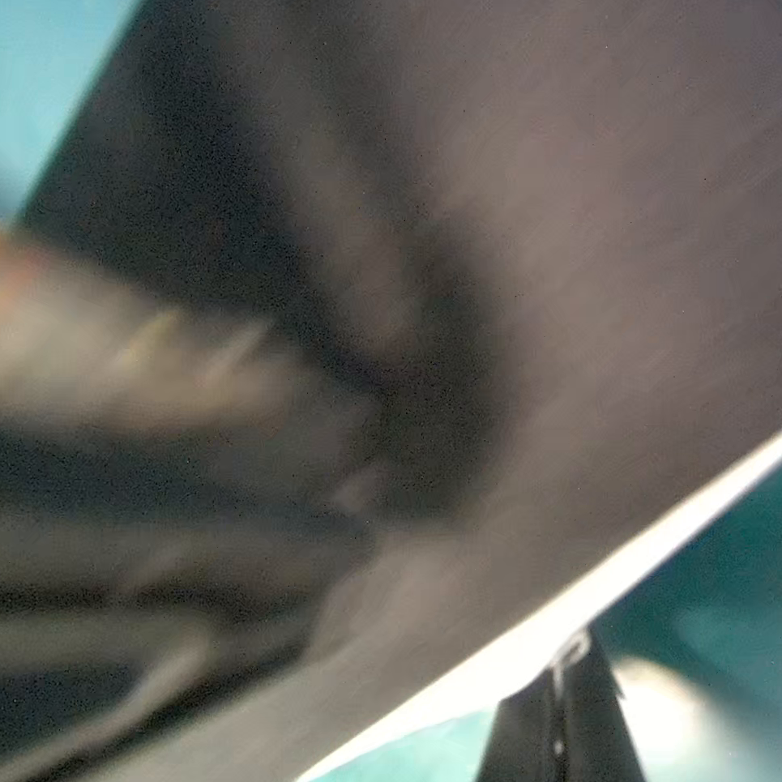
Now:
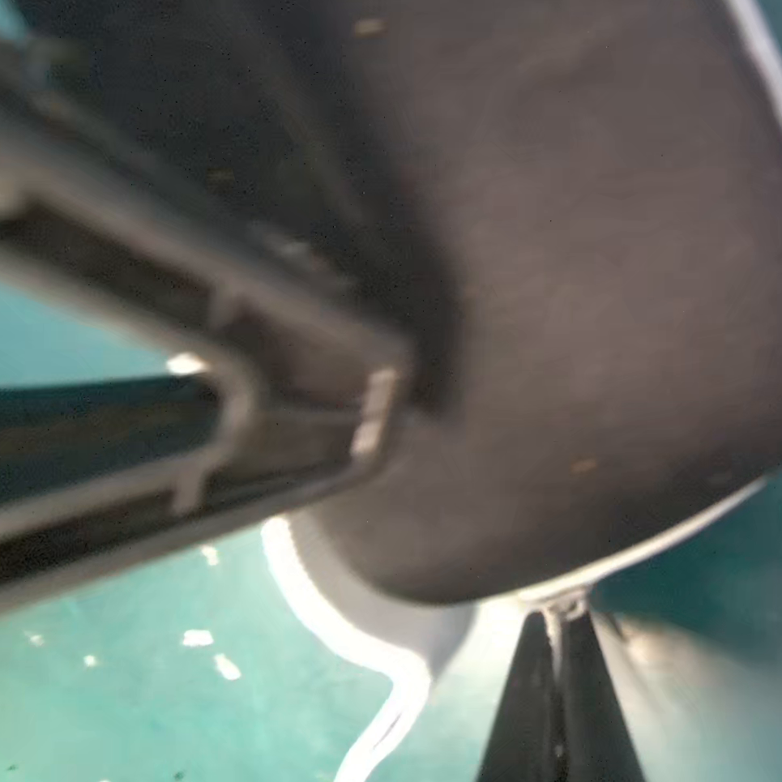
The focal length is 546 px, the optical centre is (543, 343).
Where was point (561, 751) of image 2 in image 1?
on the gripper
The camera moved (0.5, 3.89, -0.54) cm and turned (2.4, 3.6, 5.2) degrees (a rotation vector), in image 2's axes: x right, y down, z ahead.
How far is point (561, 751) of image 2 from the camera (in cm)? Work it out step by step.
Same point in image 1: it moves with the camera, so can't triangulate
Estimated depth ≈ 7.1 cm
